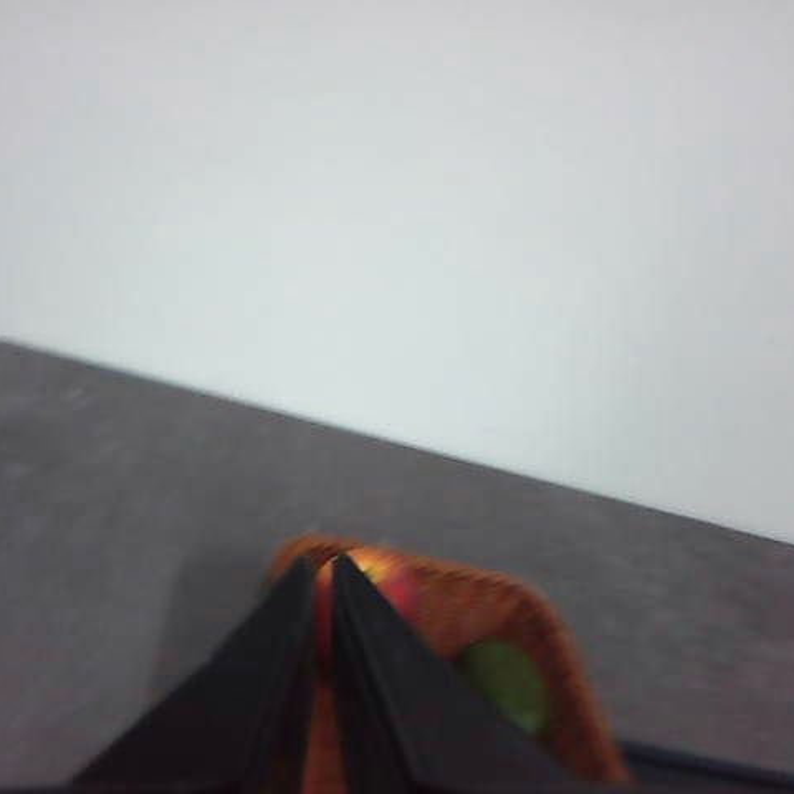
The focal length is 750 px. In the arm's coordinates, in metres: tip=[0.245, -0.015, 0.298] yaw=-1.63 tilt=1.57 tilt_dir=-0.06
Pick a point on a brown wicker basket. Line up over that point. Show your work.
Brown wicker basket: at (470, 604)
Spot straight below the gripper: below the picture
Offset right in the picture ≈ 0.163 m
Offset up in the picture ≈ 0.332 m
Picture right, in the arm's axes = (cos(yaw), sin(yaw)) = (cos(-1.63), sin(-1.63)) = (-0.059, -0.998)
Picture up, in the arm's axes = (-sin(yaw), cos(yaw)) = (0.998, -0.059)
Move = offset right × picture right + offset up × picture up = 0.163 × (-0.059, -0.998) + 0.332 × (0.998, -0.059) = (0.322, -0.182) m
Goal = tip + move = (0.245, -0.015) + (0.322, -0.182) = (0.567, -0.197) m
Distance to move = √(0.322² + (-0.182)²) = 0.370 m
Lined up before the move (within 0.02 m)? 0.370 ≥ 0.02, so no
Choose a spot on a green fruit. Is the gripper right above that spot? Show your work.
Green fruit: at (497, 665)
Spot straight below the gripper: below the picture
Offset right in the picture ≈ 0.159 m
Offset up in the picture ≈ 0.254 m
Picture right, in the arm's axes = (cos(yaw), sin(yaw)) = (cos(-1.63), sin(-1.63)) = (-0.059, -0.998)
Picture up, in the arm's axes = (-sin(yaw), cos(yaw)) = (0.998, -0.059)
Move = offset right × picture right + offset up × picture up = 0.159 × (-0.059, -0.998) + 0.254 × (0.998, -0.059) = (0.244, -0.174) m
Goal = tip + move = (0.245, -0.015) + (0.244, -0.174) = (0.489, -0.189) m
Distance to move = √(0.244² + (-0.174)²) = 0.300 m
Lined up (within 0.02 m)? 0.300 ≥ 0.02, so no
